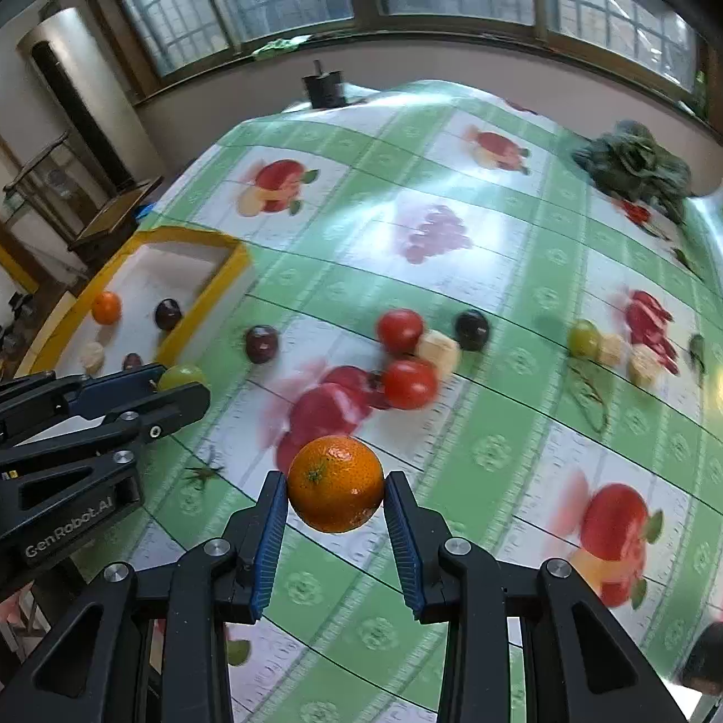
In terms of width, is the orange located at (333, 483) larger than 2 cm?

Yes

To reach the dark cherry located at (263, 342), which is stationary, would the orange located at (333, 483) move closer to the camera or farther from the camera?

farther

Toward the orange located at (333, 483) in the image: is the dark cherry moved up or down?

down

